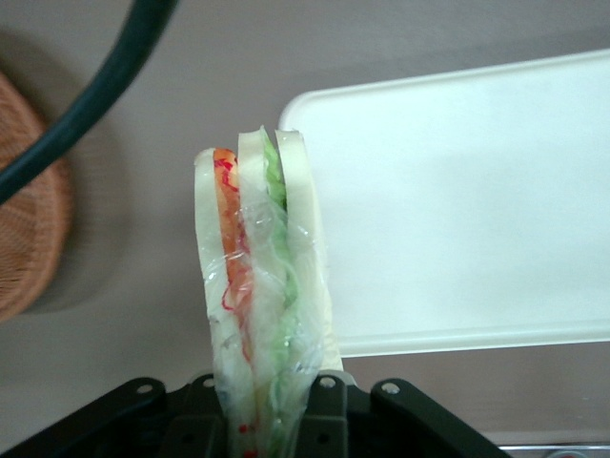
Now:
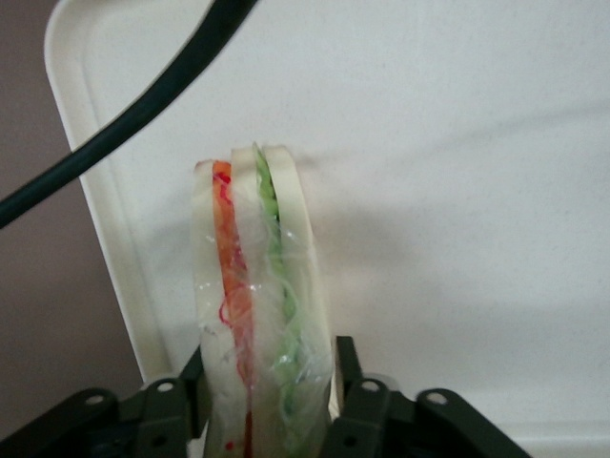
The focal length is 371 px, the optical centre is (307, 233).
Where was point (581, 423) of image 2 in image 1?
[535, 325]
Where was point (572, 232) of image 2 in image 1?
[539, 229]
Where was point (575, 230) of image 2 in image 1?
[540, 228]
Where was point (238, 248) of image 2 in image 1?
moved
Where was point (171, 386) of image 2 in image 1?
on the gripper
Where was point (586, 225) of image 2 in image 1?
[546, 226]
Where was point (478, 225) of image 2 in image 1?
[495, 224]
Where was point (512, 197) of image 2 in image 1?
[512, 211]
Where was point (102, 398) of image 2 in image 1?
on the gripper
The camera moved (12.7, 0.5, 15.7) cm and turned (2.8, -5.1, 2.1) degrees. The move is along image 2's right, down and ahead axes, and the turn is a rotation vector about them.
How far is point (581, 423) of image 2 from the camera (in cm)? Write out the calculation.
Match in image 1: (535, 325)
Lens distortion: small
Corrected for the turn = (535, 325) rotated by (-2.8, 5.1, -2.1) degrees = (591, 341)
Disparity in y = 341 - 423 = -82 px
Pixels from centre = 341 - 233 = 108 px
Depth = (focal length * move down - pixels from centre * move ahead) / disparity = (371 * 0.5 - 108 * 15.7) / (-82) = (185.5 - 1695.6) / (-82) = -1510.1 / (-82) = 18.4 cm
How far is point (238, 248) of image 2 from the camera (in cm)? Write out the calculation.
Match in image 1: it moved, so can't triangulate
Depth by eye ≈ 13.6 cm
